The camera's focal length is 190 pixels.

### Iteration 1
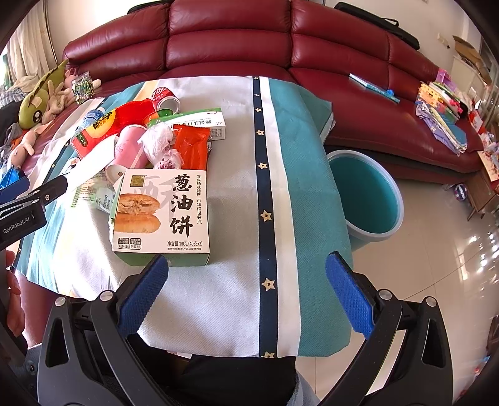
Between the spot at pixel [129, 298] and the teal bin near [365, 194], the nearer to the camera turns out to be the spot at pixel [129, 298].
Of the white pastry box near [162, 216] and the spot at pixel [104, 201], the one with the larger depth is the spot at pixel [104, 201].

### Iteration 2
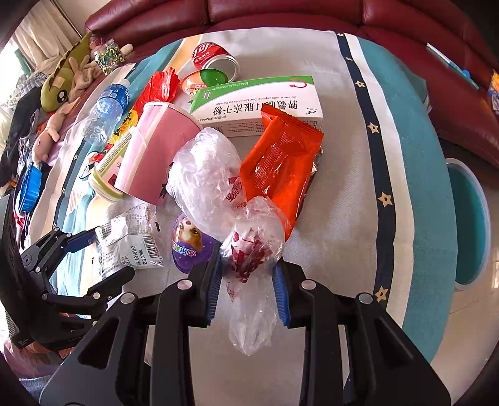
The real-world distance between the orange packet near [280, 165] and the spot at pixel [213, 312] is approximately 5 inches.
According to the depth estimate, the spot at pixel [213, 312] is 3 inches from the camera.
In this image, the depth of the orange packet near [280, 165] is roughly 6 inches.

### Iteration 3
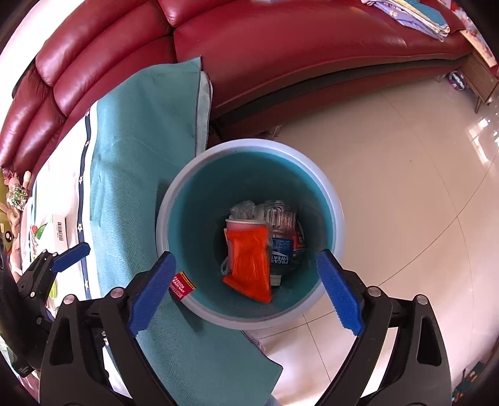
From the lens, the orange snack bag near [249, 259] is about 11 inches away.
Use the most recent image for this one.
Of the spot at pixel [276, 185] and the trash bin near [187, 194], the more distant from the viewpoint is the spot at pixel [276, 185].

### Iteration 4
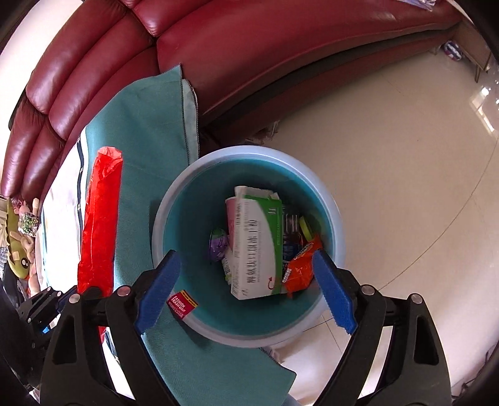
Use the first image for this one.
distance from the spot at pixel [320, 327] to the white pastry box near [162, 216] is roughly 8 inches
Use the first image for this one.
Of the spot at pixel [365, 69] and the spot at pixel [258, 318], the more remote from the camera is the spot at pixel [365, 69].
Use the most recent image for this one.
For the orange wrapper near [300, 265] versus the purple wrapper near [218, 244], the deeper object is the purple wrapper.
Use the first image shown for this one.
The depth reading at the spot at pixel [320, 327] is 7 inches.
